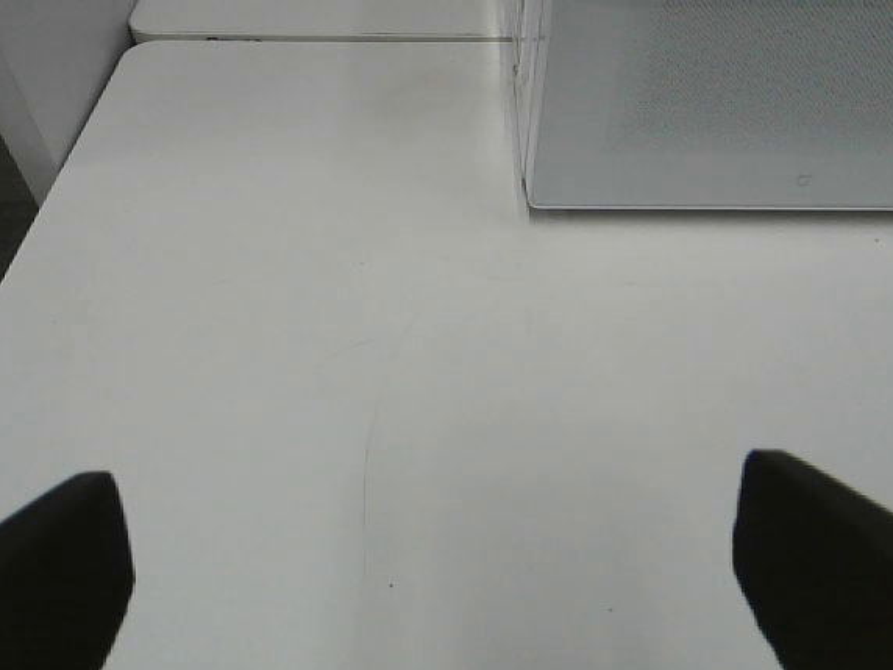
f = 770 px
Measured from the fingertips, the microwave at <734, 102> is 41.5 centimetres away.
